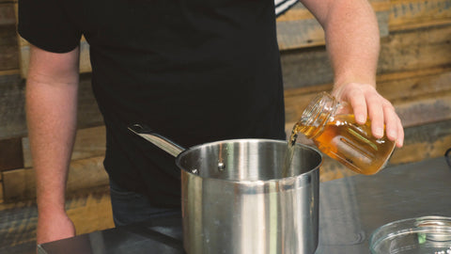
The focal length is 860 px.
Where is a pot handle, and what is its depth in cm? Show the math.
Pixel: (157, 139)
Edge pixels: (131, 125), (180, 152)
Span in the image = sqrt((180 - 131)**2 + (152 - 125)**2) = 56 px
Physical span ~ 10.0 cm
Depth = focal length * physical span / span in the image = 860 * 10.0 / 56 = 153.6 cm
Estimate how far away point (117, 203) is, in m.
1.975
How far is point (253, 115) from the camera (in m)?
1.892
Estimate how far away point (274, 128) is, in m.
1.954
